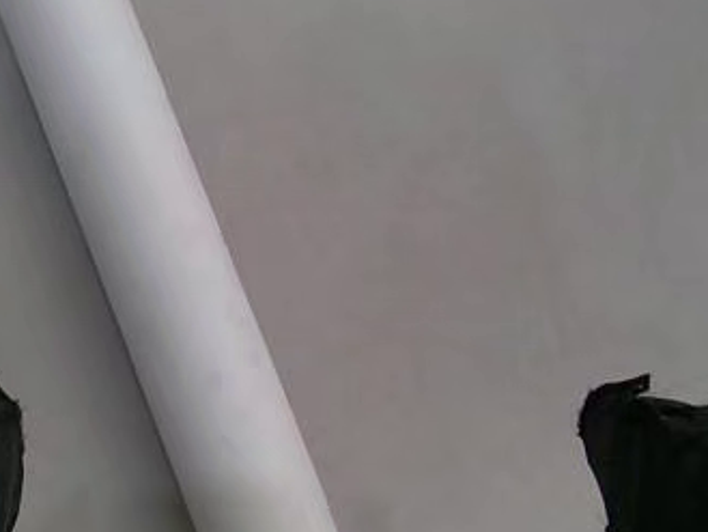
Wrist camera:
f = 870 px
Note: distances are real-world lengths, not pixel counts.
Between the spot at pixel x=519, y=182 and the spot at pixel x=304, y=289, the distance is 7 centimeters.
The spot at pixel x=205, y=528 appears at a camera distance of 15 centimeters.
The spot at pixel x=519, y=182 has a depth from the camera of 22 centimeters.
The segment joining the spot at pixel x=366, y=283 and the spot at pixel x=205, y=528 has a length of 7 centimeters.
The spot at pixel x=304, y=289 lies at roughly 18 centimeters from the camera.
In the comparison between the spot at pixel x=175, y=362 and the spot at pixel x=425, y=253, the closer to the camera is the spot at pixel x=175, y=362.
